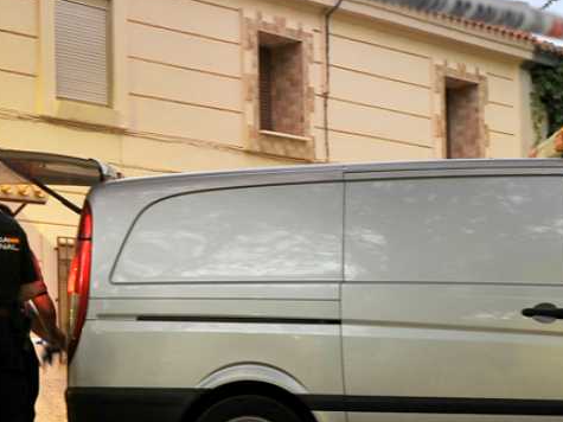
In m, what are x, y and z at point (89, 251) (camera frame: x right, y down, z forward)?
(-1.02, 0.22, 9.88)

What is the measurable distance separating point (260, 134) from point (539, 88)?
6.75m

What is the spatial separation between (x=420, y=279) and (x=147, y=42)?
1117 centimetres

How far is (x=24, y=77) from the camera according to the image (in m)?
18.6

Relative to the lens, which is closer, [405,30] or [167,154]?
[167,154]

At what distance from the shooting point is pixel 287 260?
9707 mm

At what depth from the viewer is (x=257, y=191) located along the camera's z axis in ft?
32.3

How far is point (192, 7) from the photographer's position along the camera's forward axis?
21079mm

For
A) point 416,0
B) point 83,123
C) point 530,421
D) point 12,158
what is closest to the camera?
point 416,0

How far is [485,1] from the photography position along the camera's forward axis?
508cm

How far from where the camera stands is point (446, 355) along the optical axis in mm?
9499

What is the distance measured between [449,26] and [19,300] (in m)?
17.0

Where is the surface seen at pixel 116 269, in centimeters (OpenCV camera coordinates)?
(-87, 31, 982)

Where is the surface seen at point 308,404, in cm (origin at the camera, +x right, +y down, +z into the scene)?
(14, 99, 954)

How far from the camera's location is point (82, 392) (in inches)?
382

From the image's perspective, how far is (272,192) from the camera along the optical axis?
982 centimetres

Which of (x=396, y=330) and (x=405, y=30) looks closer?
(x=396, y=330)

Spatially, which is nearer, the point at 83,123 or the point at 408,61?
the point at 83,123

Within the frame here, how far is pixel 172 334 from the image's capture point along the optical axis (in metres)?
9.65

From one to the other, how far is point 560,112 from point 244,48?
23.4 feet

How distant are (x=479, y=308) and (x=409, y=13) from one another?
48.2ft

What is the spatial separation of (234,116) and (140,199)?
11766 millimetres

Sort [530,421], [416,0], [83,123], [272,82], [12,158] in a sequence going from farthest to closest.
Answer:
[272,82]
[83,123]
[12,158]
[530,421]
[416,0]
